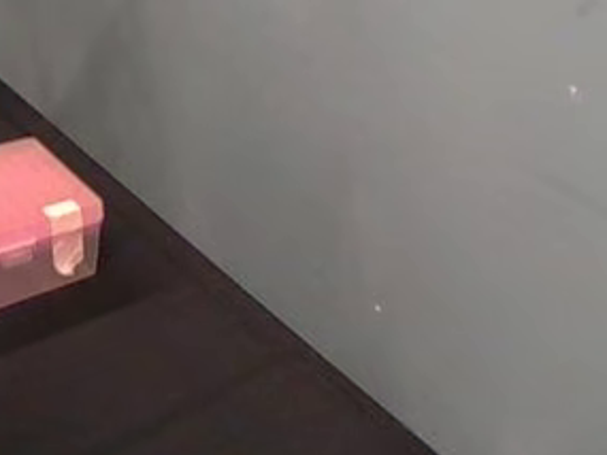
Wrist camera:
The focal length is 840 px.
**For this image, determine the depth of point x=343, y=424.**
458 mm

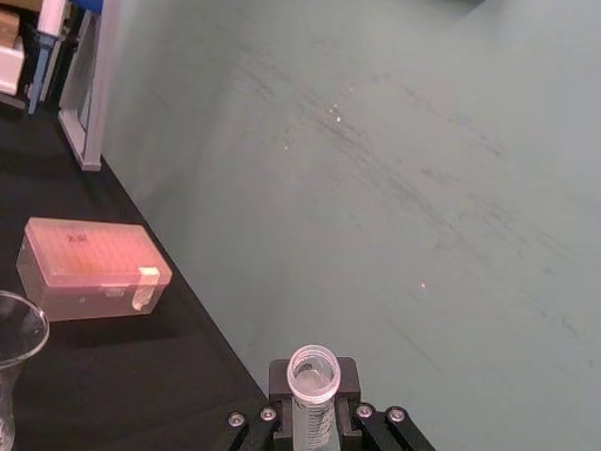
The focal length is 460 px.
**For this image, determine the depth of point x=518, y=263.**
641 mm

